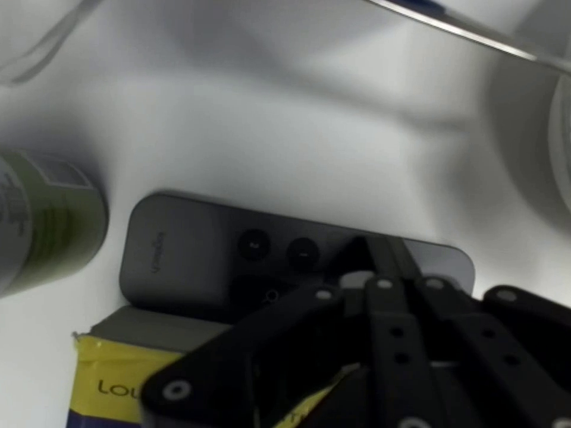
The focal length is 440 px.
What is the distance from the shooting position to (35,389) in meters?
0.18

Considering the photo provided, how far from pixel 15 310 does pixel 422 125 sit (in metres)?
0.18

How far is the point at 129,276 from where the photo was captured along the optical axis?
0.18 meters

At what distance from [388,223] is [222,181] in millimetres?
72

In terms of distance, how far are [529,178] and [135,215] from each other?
6.45 inches

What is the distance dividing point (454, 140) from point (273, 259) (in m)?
0.09

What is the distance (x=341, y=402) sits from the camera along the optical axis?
85 millimetres

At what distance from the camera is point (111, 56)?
0.18 metres

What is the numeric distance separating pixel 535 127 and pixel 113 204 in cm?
17.9

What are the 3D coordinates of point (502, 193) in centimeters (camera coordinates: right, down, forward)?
(9.2, -0.9, 18.3)

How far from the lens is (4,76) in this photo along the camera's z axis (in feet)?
0.56

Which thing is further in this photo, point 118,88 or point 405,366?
point 118,88

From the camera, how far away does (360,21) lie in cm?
17.9

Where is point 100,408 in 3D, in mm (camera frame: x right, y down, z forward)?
(-57, 60, 136)

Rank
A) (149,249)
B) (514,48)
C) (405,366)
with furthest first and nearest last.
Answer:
1. (149,249)
2. (514,48)
3. (405,366)

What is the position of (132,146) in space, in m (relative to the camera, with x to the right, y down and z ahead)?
(-0.062, -0.027, 0.180)

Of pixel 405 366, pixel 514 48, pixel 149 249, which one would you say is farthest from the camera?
pixel 149 249

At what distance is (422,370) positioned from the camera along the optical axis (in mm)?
83

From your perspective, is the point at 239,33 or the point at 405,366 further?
the point at 239,33

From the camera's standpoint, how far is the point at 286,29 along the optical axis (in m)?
0.18

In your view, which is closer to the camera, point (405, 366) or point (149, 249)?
point (405, 366)

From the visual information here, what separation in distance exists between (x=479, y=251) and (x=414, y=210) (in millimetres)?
33

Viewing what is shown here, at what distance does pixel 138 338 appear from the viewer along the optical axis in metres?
0.14
